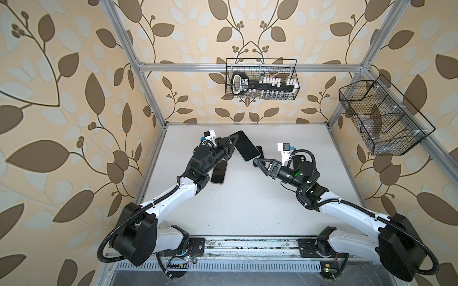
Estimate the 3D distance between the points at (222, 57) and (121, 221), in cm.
82.1
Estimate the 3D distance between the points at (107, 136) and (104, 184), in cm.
20.1
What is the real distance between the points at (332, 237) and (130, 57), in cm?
118.6
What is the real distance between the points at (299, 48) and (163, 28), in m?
0.66
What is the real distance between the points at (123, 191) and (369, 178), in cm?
123.1
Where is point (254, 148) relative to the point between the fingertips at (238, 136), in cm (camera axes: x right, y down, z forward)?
6.5, 5.2, -3.5
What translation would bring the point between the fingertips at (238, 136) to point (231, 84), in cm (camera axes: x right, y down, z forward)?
-3.3, -25.5, 10.8
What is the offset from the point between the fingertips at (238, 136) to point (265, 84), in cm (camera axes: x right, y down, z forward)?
13.2, -25.1, 9.2
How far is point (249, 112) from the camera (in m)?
1.19
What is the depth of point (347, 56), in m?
0.90
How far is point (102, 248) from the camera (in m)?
0.38
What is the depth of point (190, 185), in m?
0.57
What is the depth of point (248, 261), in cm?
72.4
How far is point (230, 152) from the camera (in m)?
0.70
